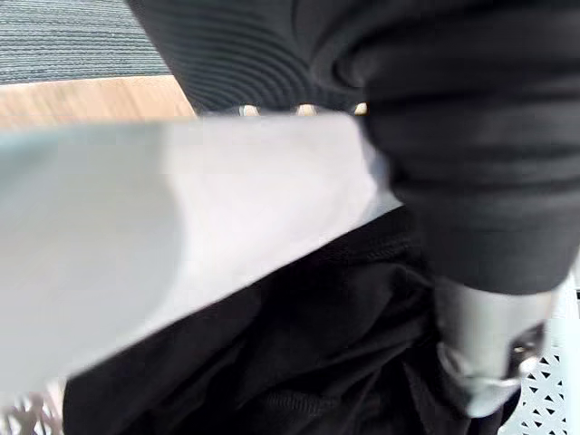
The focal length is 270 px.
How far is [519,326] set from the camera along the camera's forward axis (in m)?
0.065

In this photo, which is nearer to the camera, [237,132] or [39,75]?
[237,132]

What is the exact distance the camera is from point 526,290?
61mm

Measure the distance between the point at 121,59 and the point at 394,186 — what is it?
0.689 meters

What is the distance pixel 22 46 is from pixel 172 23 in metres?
0.643

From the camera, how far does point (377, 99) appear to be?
0.055 metres

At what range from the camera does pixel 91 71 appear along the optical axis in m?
0.512

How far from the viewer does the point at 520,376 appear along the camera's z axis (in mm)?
71

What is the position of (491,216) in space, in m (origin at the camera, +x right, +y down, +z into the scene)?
(0.043, -0.002, 0.062)

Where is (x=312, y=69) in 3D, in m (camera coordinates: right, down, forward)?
(0.003, -0.036, 0.063)

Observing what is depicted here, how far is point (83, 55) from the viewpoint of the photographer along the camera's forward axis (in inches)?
19.96

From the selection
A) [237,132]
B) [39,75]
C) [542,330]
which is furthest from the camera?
[39,75]

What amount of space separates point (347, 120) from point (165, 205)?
0.137 feet

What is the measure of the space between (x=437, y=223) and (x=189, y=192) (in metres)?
0.051

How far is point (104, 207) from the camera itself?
40mm

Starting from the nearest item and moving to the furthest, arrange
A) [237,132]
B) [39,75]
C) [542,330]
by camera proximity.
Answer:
[237,132] < [542,330] < [39,75]

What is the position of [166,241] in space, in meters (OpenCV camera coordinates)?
(-0.020, 0.002, 0.042)

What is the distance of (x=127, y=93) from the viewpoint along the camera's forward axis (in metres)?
0.543

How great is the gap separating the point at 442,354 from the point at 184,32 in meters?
0.109

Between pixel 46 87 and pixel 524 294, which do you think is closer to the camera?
pixel 524 294

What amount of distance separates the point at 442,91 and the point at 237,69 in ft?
0.164

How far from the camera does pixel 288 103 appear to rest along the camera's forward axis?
0.253 ft
